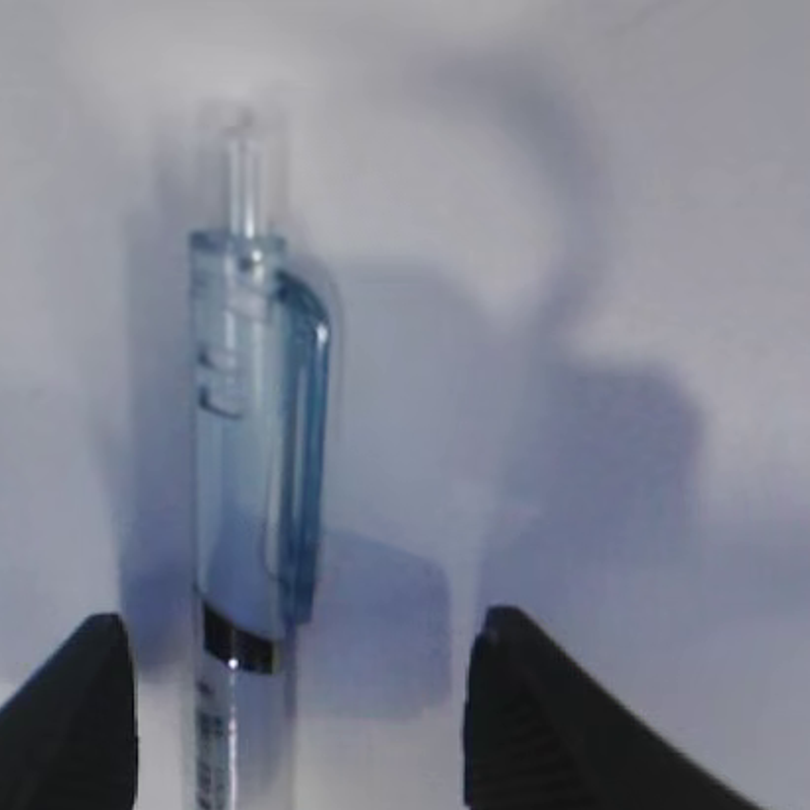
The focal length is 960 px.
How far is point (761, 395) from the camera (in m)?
0.114
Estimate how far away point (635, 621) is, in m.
0.125
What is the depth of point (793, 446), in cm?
11.6
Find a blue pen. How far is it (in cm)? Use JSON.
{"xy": [263, 326], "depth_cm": 10.8}
